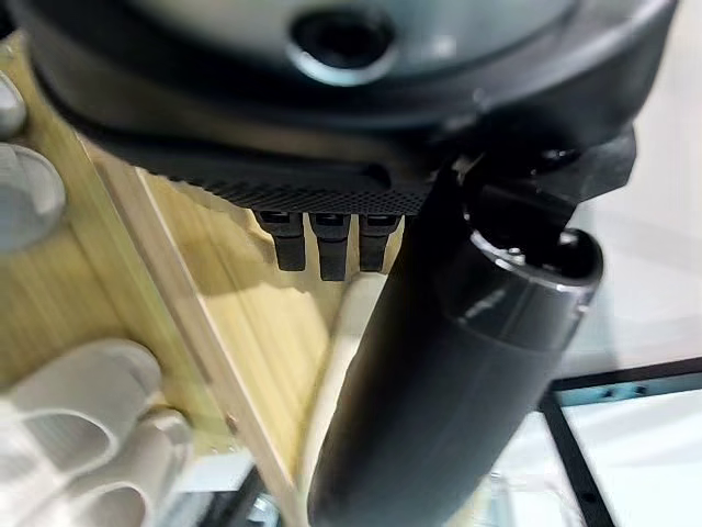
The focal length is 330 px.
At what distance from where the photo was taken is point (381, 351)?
0.211 ft

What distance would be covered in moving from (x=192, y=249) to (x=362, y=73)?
0.365 ft

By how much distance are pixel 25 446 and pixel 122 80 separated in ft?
1.34

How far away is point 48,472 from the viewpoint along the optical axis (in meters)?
0.30

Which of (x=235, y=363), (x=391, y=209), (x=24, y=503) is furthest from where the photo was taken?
(x=24, y=503)

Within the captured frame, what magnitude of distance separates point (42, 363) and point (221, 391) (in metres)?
0.33

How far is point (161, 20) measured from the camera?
0.04m

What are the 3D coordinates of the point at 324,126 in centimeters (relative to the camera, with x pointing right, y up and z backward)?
(-0.6, 2.2, -4.9)

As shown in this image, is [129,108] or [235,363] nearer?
[129,108]

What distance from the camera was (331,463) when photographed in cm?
8.2

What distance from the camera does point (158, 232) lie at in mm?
121

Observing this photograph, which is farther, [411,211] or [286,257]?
[286,257]

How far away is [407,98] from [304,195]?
0.115 ft

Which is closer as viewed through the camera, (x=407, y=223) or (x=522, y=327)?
(x=522, y=327)

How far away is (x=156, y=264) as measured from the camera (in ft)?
0.41

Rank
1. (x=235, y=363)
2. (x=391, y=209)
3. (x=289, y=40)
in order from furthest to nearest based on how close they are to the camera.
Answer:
1. (x=235, y=363)
2. (x=391, y=209)
3. (x=289, y=40)

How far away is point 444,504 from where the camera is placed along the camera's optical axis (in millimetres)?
73

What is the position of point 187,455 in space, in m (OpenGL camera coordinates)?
(-0.233, -0.232, -0.430)

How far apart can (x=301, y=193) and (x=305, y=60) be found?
3.1cm

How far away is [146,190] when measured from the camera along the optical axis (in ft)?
0.38

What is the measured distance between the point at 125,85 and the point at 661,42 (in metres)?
0.07

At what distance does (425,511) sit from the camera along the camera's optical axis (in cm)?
7.4

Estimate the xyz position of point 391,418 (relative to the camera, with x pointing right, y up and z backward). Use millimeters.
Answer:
(5, -28, -65)
